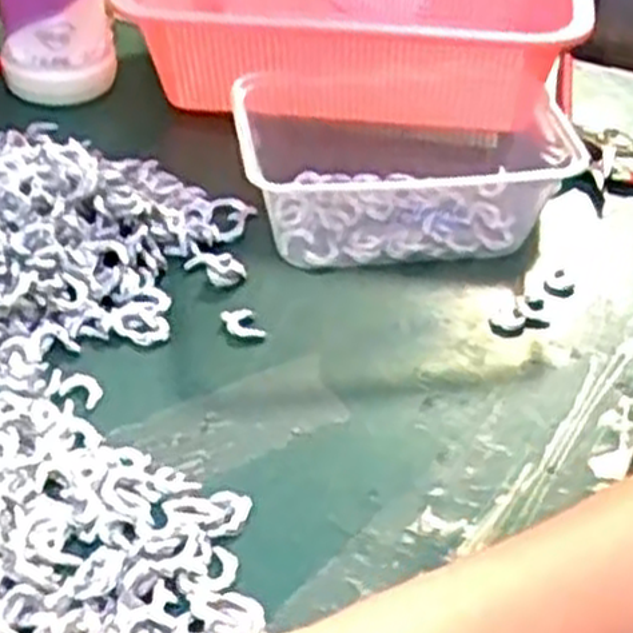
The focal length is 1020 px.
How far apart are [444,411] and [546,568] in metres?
0.159

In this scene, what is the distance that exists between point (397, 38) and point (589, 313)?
0.174 m

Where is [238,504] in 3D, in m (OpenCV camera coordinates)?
(-0.030, 0.071, 0.385)

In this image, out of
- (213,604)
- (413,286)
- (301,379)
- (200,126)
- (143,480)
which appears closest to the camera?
(213,604)

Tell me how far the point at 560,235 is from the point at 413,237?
78mm

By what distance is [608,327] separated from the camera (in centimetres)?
48.3

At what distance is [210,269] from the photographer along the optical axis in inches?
19.29

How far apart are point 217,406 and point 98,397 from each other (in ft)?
0.165

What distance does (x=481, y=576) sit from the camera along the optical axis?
0.269 metres

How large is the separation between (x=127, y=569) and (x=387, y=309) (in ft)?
0.616

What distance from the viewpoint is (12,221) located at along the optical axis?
1.552 feet

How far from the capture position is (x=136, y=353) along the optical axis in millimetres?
453

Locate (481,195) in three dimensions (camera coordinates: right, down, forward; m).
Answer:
(0.087, -0.064, 0.541)

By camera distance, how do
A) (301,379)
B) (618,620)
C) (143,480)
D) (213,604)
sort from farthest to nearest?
(301,379), (143,480), (213,604), (618,620)

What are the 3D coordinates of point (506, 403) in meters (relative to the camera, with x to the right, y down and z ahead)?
(0.082, 0.038, 0.436)

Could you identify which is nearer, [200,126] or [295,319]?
[295,319]

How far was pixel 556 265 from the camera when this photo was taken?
1.667 ft

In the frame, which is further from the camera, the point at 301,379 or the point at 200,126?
the point at 200,126

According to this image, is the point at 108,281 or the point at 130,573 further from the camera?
the point at 108,281

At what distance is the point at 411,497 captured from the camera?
40.0 cm

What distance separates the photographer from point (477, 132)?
0.587 meters

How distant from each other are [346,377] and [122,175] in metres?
0.161

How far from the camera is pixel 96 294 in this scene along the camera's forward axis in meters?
0.470
